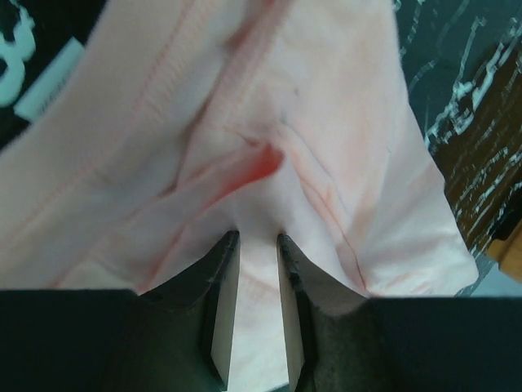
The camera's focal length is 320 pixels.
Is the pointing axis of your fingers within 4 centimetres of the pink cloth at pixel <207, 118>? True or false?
False

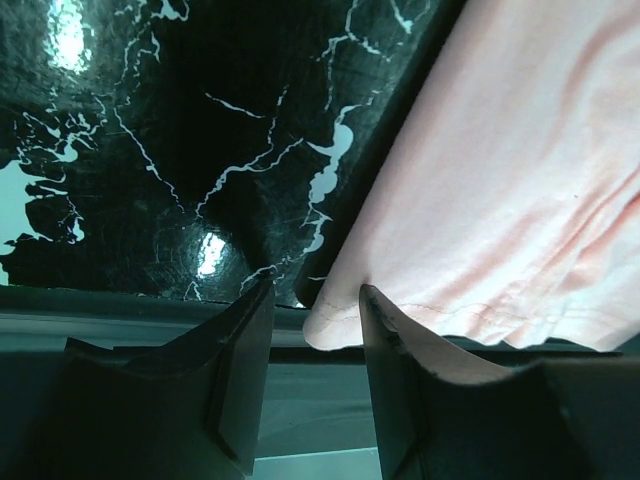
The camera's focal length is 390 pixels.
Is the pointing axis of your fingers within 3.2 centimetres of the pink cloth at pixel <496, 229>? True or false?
False

